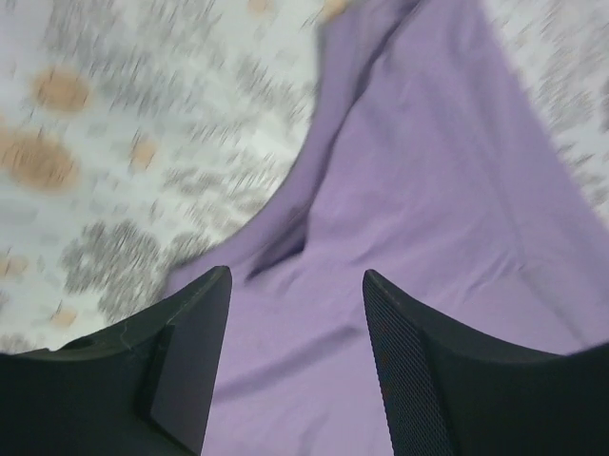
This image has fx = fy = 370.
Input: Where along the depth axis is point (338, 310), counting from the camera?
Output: The camera is 29.0 centimetres from point (338, 310).
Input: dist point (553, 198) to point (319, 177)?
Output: My estimate is 21.1 centimetres.
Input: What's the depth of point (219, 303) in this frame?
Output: I'd say 13.2 centimetres.
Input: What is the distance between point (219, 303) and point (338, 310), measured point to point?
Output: Just about 17.3 centimetres.
